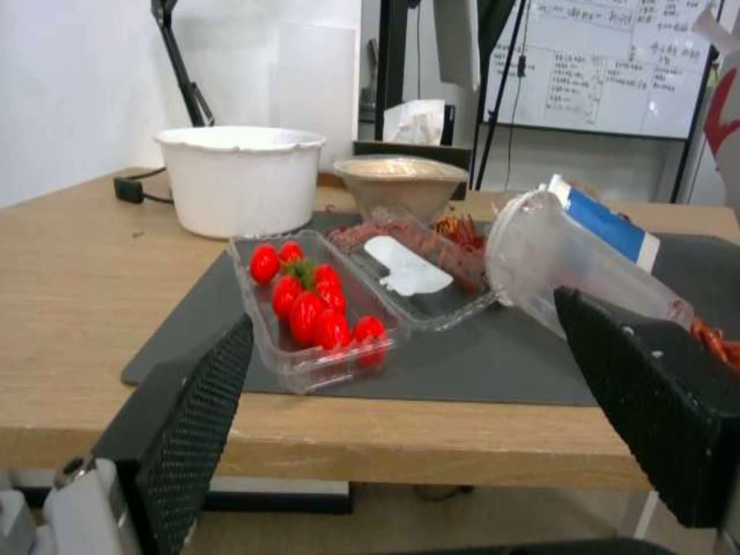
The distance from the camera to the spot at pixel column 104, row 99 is 0.750 meters.
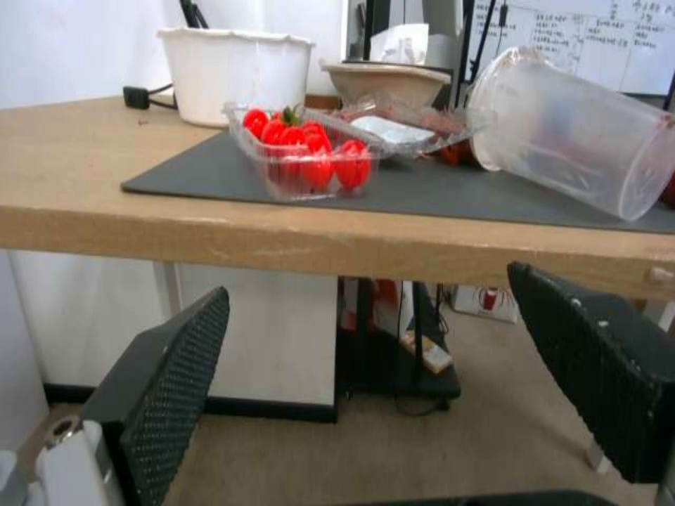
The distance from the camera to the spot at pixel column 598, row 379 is 0.078 meters.
